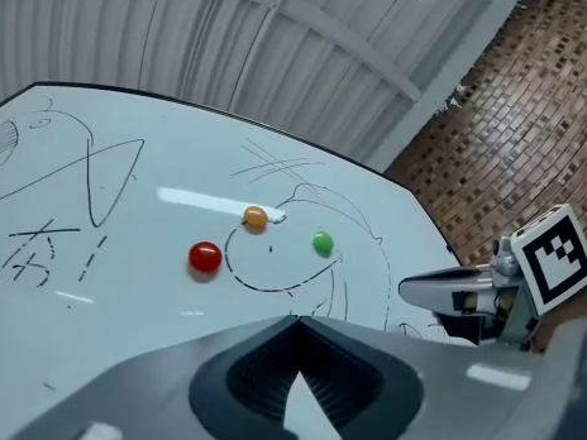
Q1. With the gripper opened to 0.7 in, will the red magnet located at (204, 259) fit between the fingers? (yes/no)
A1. no

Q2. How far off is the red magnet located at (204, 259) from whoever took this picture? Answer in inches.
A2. roughly 6.0 in

